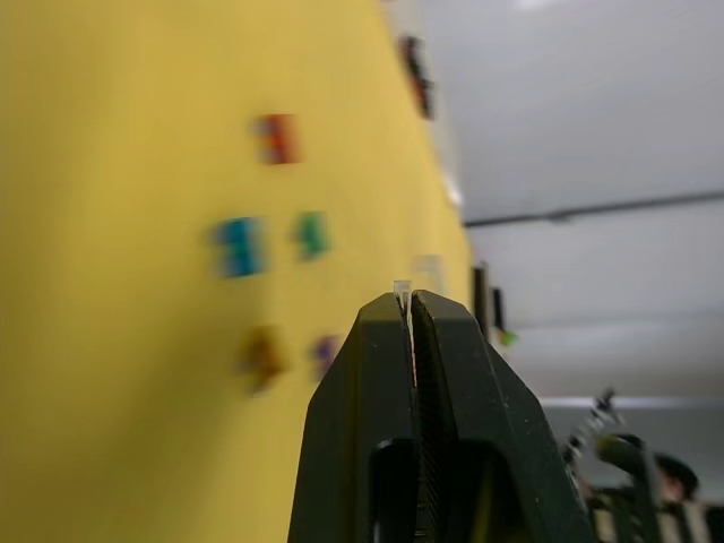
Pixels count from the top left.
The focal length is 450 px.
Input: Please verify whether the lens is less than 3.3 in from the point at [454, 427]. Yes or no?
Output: yes
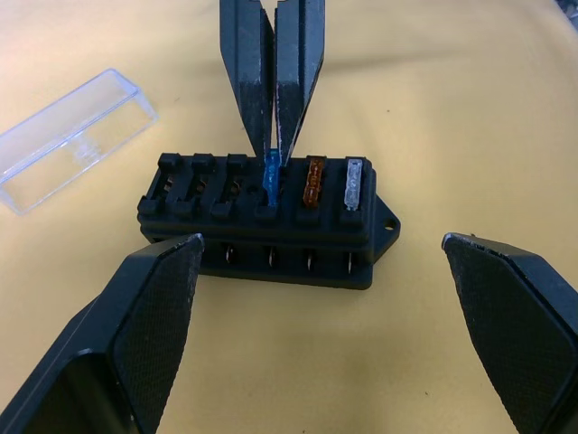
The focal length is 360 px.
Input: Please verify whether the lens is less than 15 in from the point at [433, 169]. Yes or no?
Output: yes
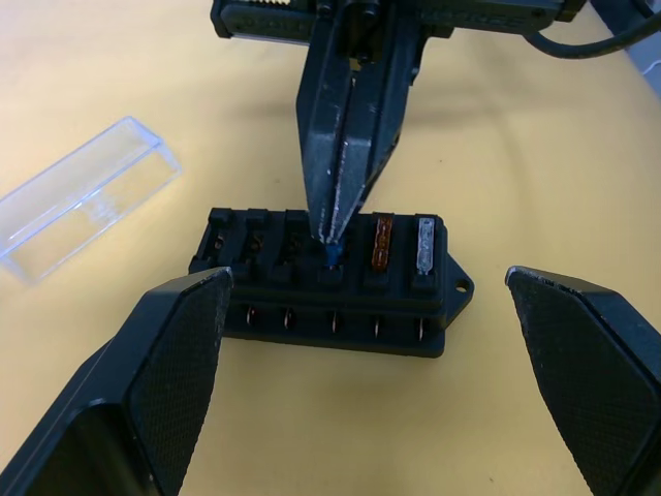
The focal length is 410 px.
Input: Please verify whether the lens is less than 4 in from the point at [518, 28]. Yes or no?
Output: no
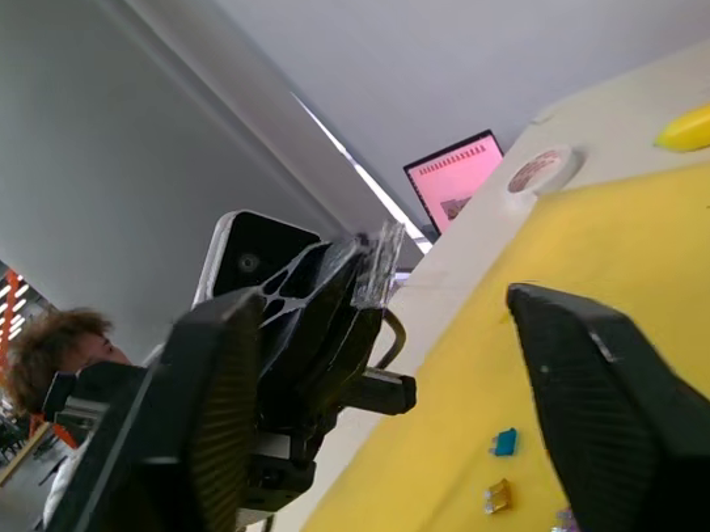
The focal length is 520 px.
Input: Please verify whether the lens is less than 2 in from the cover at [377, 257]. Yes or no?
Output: no
